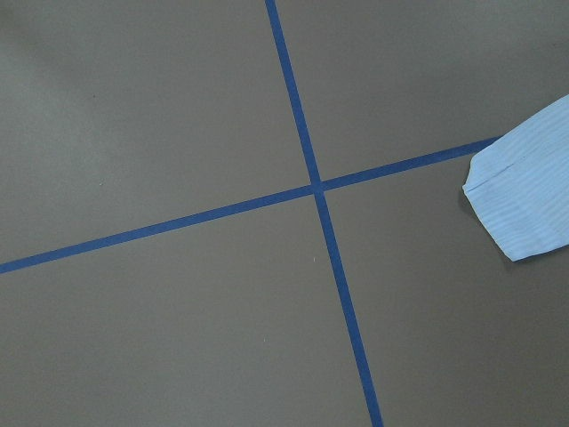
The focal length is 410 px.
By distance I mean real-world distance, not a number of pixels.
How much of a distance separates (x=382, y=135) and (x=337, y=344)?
0.675 feet

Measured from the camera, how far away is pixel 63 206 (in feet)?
1.420

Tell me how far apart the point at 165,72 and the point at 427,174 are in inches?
11.39

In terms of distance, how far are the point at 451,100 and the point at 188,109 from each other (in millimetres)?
264

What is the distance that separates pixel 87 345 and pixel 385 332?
0.958 ft

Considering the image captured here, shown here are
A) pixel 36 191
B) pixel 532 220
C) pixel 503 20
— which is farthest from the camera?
pixel 36 191

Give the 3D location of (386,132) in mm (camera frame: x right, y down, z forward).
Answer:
(100, -82, 407)

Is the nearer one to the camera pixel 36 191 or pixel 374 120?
pixel 374 120

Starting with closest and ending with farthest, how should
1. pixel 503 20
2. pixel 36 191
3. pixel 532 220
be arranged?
1. pixel 532 220
2. pixel 503 20
3. pixel 36 191

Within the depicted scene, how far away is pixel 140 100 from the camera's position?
0.438 meters

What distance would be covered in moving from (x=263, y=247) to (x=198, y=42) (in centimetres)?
23.0

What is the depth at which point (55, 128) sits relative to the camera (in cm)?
44.5

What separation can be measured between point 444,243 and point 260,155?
0.198 metres

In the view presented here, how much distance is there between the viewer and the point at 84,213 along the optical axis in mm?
429

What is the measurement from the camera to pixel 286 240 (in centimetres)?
40.4

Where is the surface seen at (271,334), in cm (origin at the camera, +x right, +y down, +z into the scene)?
(-1.3, 11.3, 39.4)

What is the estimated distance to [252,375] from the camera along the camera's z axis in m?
0.391

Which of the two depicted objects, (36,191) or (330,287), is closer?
(330,287)

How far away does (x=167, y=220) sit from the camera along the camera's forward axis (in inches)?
16.51

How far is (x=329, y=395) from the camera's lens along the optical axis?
15.04 inches

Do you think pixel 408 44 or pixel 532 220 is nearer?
pixel 532 220

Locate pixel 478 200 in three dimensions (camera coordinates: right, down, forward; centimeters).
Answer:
(18.1, -1.4, 38.7)

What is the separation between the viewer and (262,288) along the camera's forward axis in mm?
400
